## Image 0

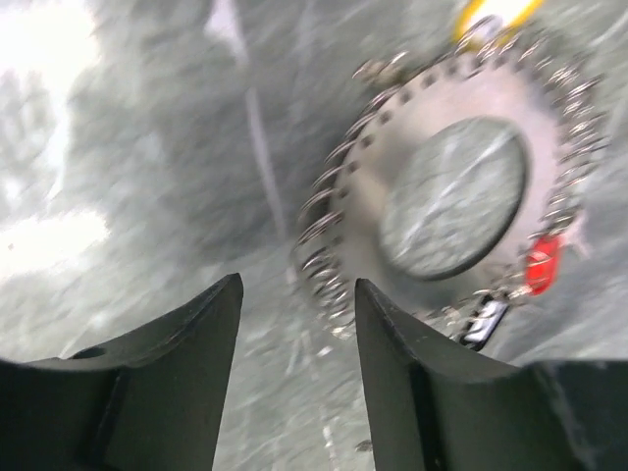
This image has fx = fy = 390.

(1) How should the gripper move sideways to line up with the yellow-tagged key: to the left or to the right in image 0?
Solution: right
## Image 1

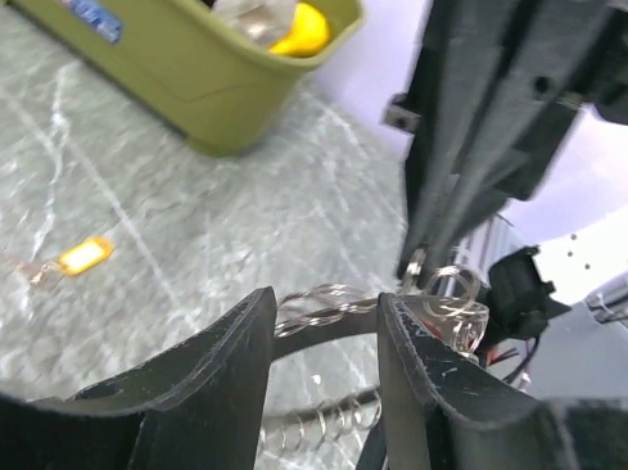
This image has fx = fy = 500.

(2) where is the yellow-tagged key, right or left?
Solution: left
